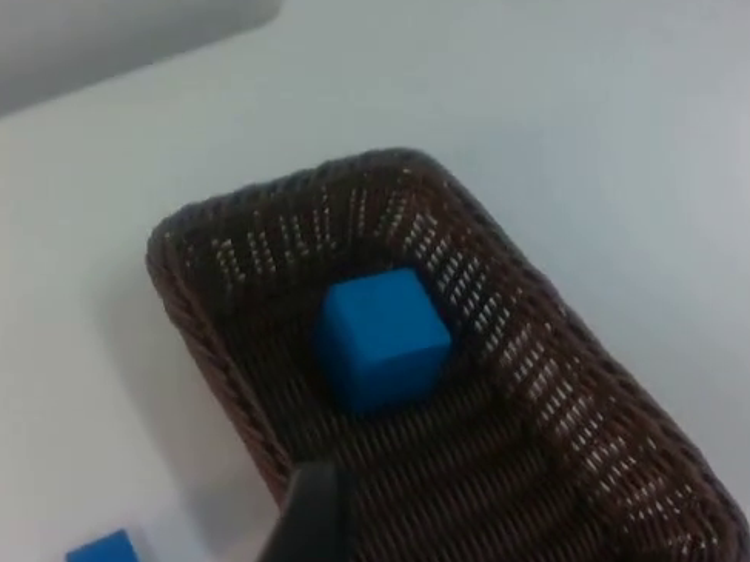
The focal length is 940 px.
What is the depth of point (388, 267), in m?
0.575
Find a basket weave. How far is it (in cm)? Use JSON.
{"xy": [535, 491], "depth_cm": 48.7}
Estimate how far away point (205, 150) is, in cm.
63.8
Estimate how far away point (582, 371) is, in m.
0.481
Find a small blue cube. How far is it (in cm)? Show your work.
Location: (381, 334)
Edge pixels: (361, 278), (402, 402)
Apparent size = sqrt((402 - 361)^2 + (402 - 278)^2) = 131 px
True size: about 7.0 cm
Depth = focal length * true size / apparent size = 940 * 7.0 / 131 = 50.2 cm
